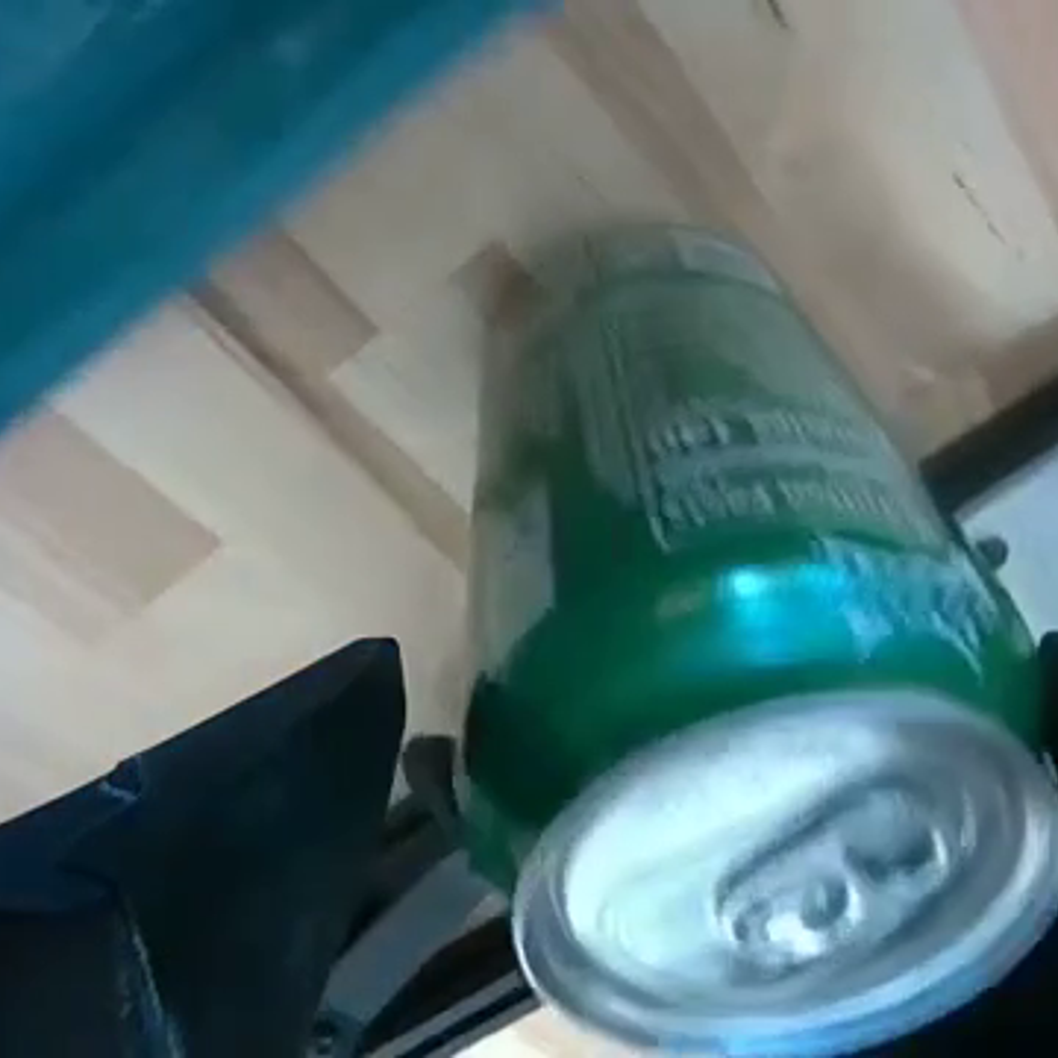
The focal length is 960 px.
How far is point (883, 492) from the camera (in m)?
0.103
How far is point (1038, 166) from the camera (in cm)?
17.8
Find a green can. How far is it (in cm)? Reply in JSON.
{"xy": [730, 589], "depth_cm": 8.6}
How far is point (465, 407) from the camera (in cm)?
19.1
